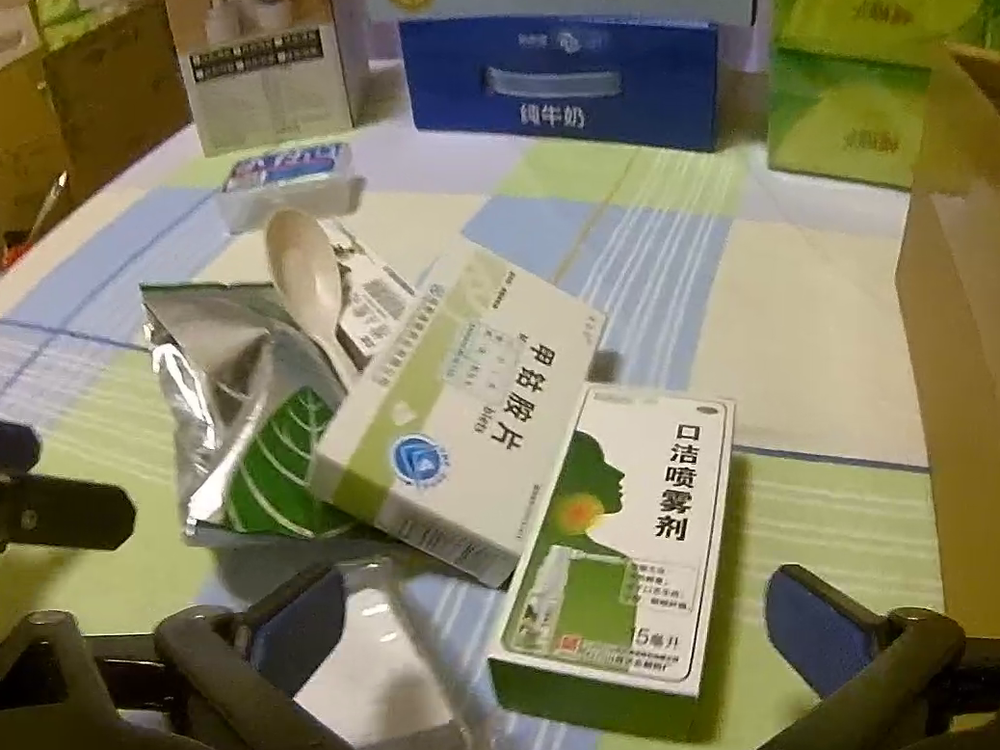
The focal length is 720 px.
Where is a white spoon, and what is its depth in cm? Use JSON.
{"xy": [301, 274], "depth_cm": 30.1}
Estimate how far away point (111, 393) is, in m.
0.322
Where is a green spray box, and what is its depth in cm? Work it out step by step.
Pixel: (625, 553)
Edge pixels: (530, 541), (716, 574)
Size in pixels = √((716 - 530)² + (574 - 541)²) = 189 px
True size ≈ 5.4 cm
Distance = focal length · true size / size in pixels = 720 · 5.4 / 189 = 20.6 cm
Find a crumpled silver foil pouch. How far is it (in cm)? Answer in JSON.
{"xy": [219, 389], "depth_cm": 26.2}
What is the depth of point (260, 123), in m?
0.521
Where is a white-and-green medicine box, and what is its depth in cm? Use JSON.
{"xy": [460, 428], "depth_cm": 23.5}
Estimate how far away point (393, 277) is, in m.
0.323
